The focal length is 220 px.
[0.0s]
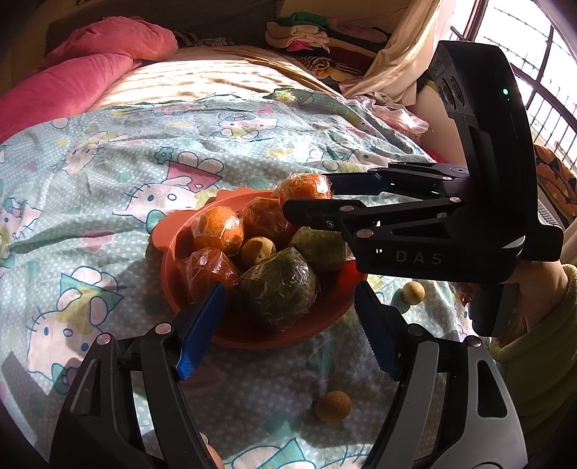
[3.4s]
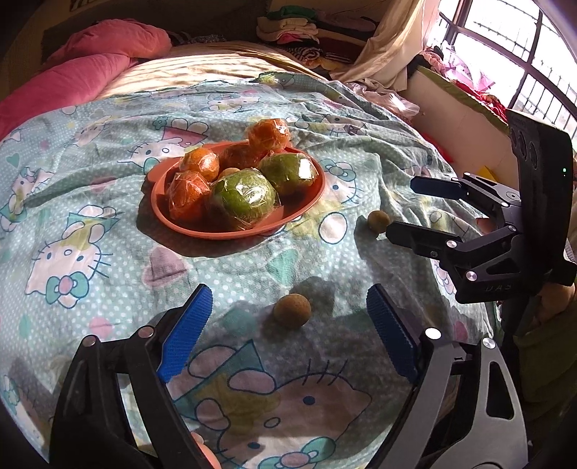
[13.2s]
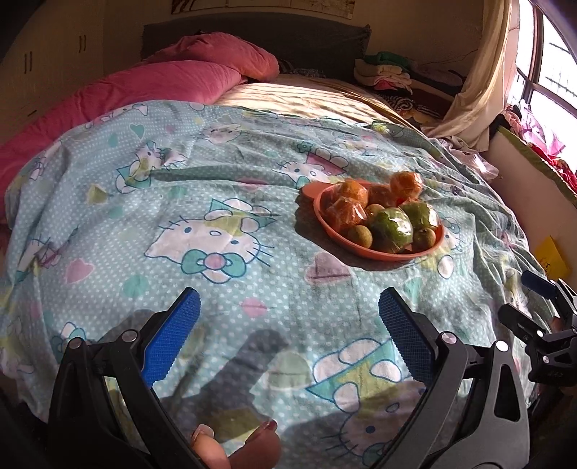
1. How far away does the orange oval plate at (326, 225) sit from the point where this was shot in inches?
7.6 inches
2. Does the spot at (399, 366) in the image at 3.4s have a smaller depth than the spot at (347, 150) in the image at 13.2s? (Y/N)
Y
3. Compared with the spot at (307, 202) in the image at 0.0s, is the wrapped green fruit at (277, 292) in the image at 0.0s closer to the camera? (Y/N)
Y
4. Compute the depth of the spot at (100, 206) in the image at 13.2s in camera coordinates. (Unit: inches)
7.4 inches
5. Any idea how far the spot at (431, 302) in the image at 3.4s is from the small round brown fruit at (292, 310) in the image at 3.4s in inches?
4.8 inches
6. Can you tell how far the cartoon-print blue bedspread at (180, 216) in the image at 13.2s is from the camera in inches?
8.0 inches
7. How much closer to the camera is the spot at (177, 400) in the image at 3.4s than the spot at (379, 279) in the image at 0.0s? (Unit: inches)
3.4 inches
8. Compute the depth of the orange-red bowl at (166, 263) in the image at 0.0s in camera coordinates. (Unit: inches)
5.2 inches
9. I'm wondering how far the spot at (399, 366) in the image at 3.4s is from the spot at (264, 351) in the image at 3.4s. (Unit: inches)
3.3 inches
